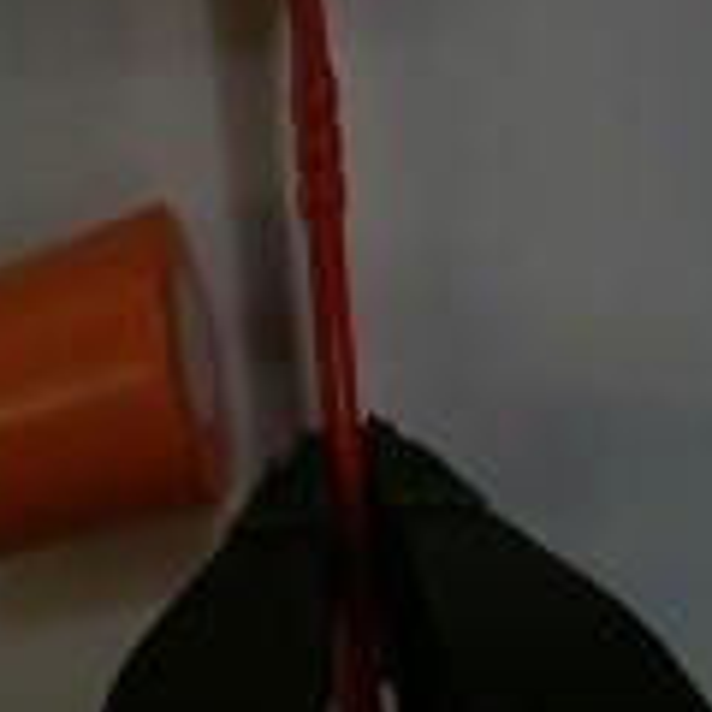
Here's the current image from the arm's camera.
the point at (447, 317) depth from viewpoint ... 16 centimeters
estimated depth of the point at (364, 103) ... 15 centimeters
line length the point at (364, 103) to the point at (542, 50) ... 3 centimeters
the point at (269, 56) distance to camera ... 15 centimeters
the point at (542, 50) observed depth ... 16 centimeters
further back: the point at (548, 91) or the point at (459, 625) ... the point at (548, 91)
